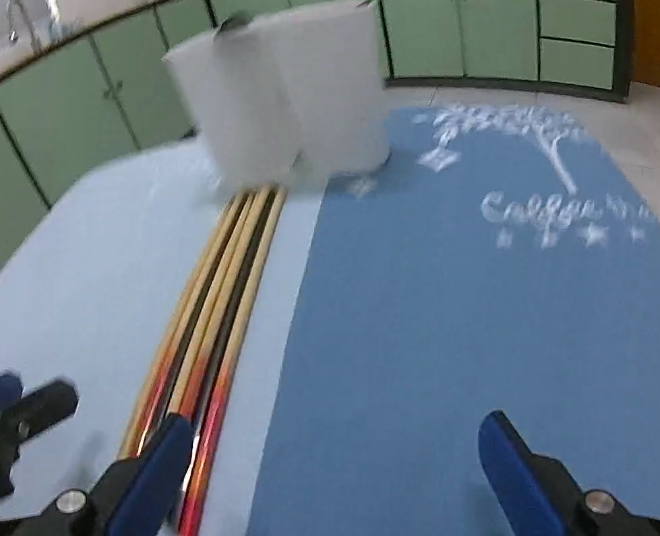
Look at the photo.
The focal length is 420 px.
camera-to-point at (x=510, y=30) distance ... 155.4 cm
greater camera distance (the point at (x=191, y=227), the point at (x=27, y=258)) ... the point at (x=27, y=258)
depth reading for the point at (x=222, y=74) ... 26.0 cm
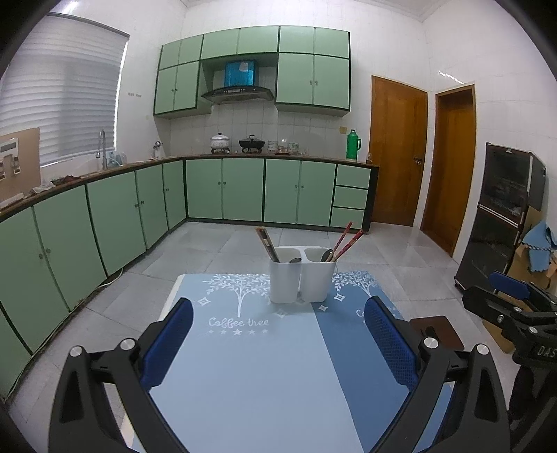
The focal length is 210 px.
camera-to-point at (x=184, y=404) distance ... 24.1 cm
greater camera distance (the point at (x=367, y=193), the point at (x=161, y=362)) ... the point at (x=367, y=193)
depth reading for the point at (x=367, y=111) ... 220.9 cm
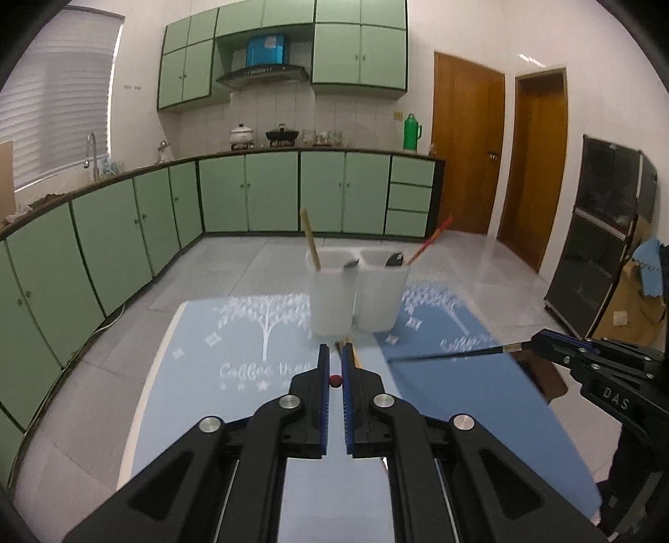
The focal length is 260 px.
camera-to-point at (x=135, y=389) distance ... 74.3 cm
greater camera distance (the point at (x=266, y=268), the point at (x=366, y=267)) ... the point at (x=266, y=268)
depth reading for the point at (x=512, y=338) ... 111.9 cm
